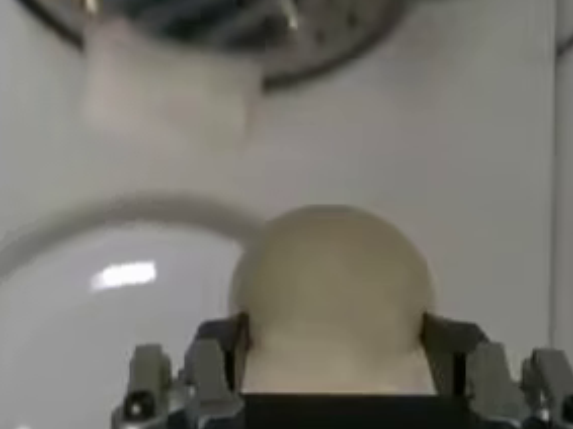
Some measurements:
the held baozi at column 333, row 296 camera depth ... 225 mm
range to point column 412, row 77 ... 555 mm
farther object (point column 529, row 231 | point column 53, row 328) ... Point column 529, row 231
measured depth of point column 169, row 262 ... 482 mm
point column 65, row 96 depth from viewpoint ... 495 mm
